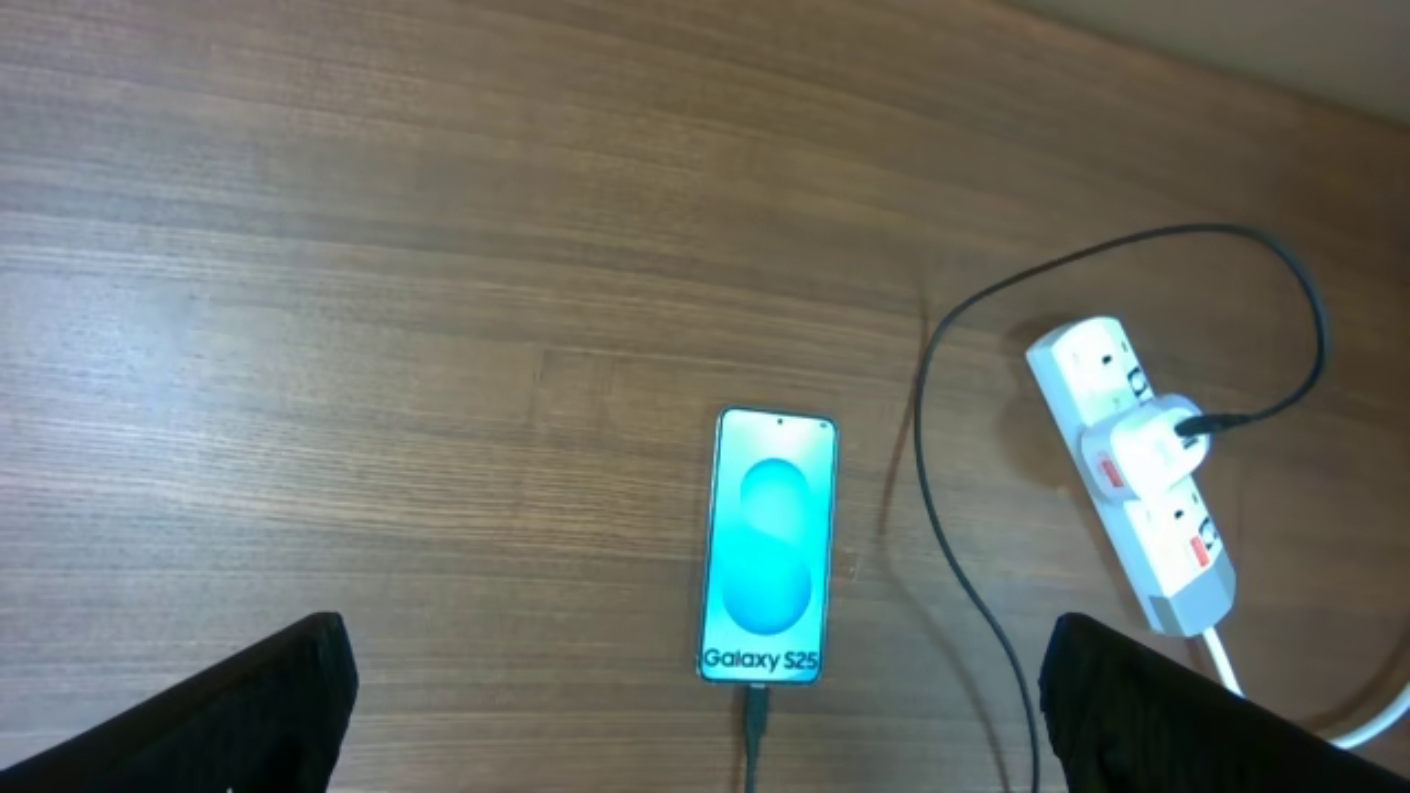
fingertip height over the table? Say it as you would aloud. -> twenty-nine centimetres
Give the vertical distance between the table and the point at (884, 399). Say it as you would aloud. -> zero centimetres
